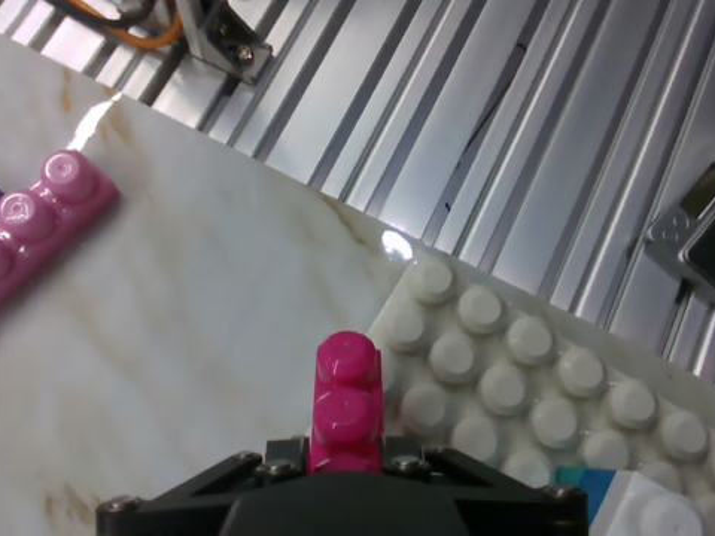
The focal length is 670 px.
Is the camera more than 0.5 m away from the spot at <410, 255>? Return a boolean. false
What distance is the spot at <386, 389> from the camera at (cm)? The camera is 35.2 cm from the spot at <386, 389>.
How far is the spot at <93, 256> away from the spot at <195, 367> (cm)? ~9.0 cm
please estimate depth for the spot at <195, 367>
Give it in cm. 38.8 cm, roughly.
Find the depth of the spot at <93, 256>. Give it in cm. Its depth is about 39.8 cm.
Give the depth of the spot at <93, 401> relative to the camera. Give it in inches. Around 14.9 in.
